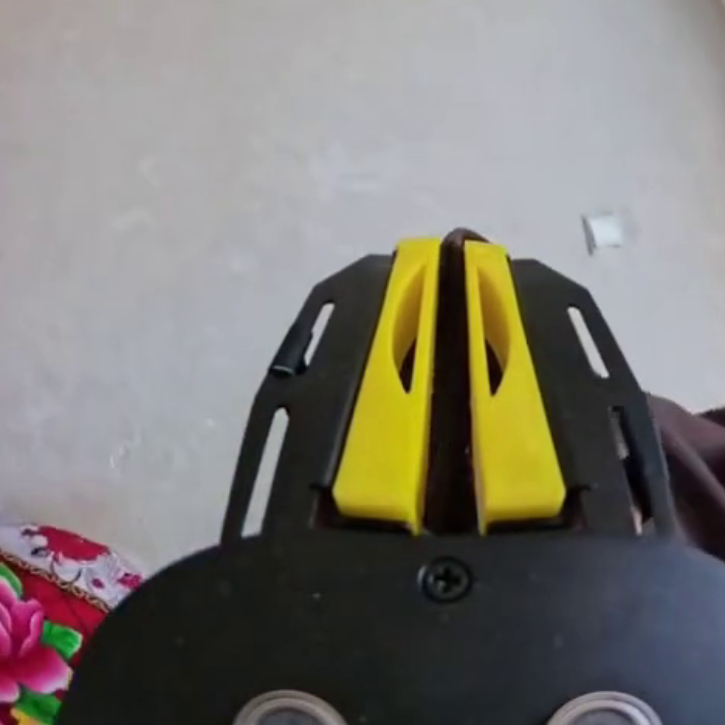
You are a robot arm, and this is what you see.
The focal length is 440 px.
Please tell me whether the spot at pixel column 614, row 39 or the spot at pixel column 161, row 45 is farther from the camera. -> the spot at pixel column 614, row 39
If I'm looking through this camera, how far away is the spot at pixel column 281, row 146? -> 97.5 centimetres
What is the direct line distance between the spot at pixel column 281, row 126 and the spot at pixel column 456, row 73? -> 52.5 centimetres
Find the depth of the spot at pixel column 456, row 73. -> 101.8 centimetres
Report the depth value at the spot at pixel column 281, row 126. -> 96.8 centimetres
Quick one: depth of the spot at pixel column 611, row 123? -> 110.2 centimetres
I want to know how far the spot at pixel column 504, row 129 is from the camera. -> 105.6 centimetres
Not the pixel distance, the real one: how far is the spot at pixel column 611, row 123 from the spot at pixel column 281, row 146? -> 105.3 centimetres
